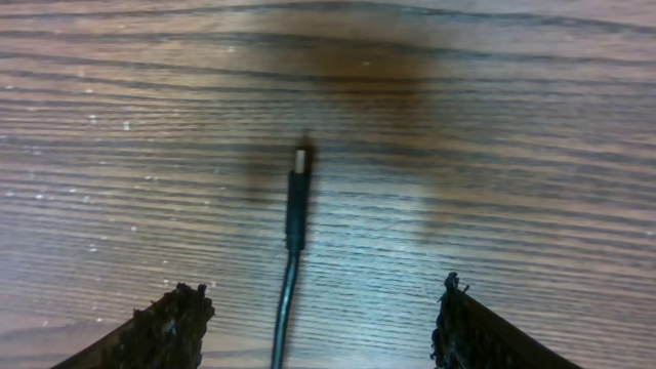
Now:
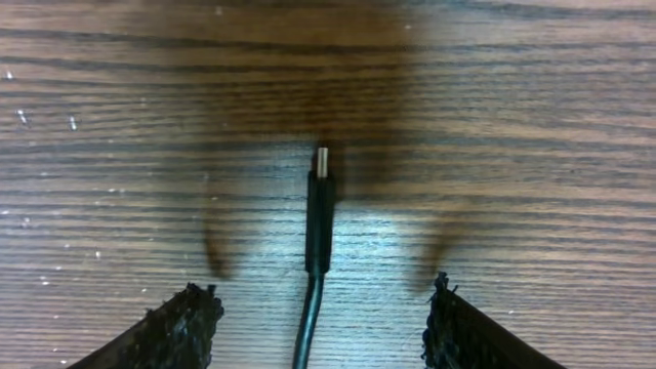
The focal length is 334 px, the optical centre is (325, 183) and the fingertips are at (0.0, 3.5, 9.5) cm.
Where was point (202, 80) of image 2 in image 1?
[217, 97]
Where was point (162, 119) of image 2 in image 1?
[188, 125]
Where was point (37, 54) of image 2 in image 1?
[109, 77]
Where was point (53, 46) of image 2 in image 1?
[120, 71]
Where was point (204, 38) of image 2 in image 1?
[220, 68]
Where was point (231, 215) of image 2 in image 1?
[235, 203]
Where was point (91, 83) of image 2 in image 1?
[142, 97]
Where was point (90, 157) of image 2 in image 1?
[135, 151]
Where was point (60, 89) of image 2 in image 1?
[121, 101]
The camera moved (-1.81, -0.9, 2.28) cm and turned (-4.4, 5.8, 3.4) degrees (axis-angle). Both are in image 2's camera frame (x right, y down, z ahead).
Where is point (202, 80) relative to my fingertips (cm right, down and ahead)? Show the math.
Match in image 1: (217, 97)
Lens distortion: small
Without the rotation = (217, 97) rotated by (4.4, -5.8, -3.4) degrees = (169, 73)
Parallax in x = 169 − 202 = -33 px
Pixels from centre = 169 − 325 = -156 px
Depth = (focal length × move right − pixels from centre × move ahead) ÷ parallax = (334 × (-1.81) − (-156) × 2.28) ÷ (-33) = (-604.54 − (-355.68)) ÷ (-33) = -248.86 ÷ (-33) = 7.5 cm
Right of the camera = (x − centre x) × depth ÷ focal length = (202 − 325) × 7.5 ÷ 334 = -2.8 cm
Down from the camera = (y − centre y) × depth ÷ focal length = (80 − 183) × 7.5 ÷ 334 = -2.3 cm
From the fingertips = (right, down, depth) − fingertips = (-2.8, -2.3, 7.5) − (0.0, 3.5, 9.5) = (-2.8, -5.8, -2.0) cm
Is that point where the fingertips would close? no
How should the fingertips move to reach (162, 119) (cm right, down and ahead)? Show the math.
Match in image 1: (188, 125)
Lens distortion: small
Without the rotation = (188, 125) rotated by (4.4, -5.8, -3.4) degrees = (140, 104)
Parallax in x = 140 − 162 = -22 px
Pixels from centre = 140 − 325 = -185 px
Depth = (focal length × move right − pixels from centre × move ahead) ÷ parallax = (334 × (-1.81) − (-185) × 2.28) ÷ (-22) = (-604.54 − (-421.8)) ÷ (-22) = -182.74 ÷ (-22) = 8.3 cm
Right of the camera = (x − centre x) × depth ÷ focal length = (162 − 325) × 8.3 ÷ 334 = -4.1 cm
Down from the camera = (y − centre y) × depth ÷ focal length = (119 − 183) × 8.3 ÷ 334 = -1.6 cm
From the fingertips = (right, down, depth) − fingertips = (-4.1, -1.6, 8.3) − (0.0, 3.5, 9.5) = (-4.1, -5.1, -1.2) cm
Is that point where the fingertips would close? no
